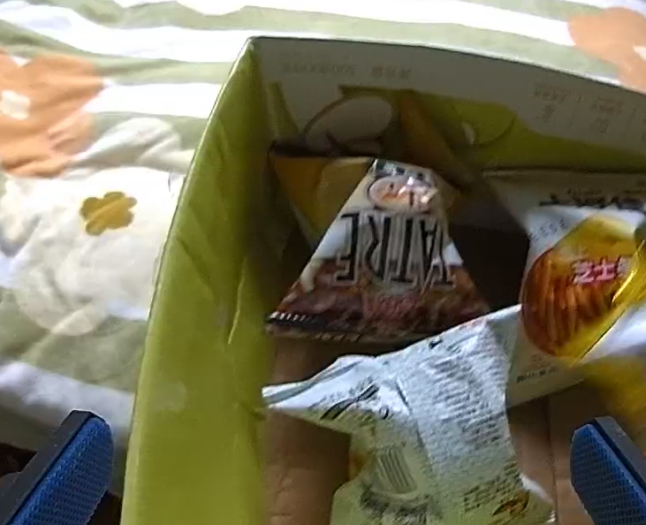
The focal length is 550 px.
[INFO] farther from viewpoint point column 16, row 460 vs the floral striped quilt near column 9, row 94: point column 16, row 460
[INFO] the yellow chips bag near column 574, row 270 distance from lens: 25.9 cm
[INFO] measured depth of the pale green bag near column 424, row 448: 19.3 cm
[INFO] the brown-and-white bag near column 380, row 262 range from camera: 25.3 cm
[INFO] estimated depth of the green cardboard box near column 203, row 217: 21.3 cm
[INFO] closest to lens, point column 40, row 48 or point column 406, row 186: point column 406, row 186
